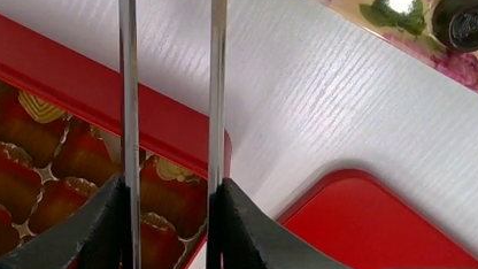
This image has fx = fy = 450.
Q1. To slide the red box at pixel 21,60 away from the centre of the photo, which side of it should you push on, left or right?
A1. Right

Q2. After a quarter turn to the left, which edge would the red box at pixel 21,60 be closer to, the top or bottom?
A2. Bottom

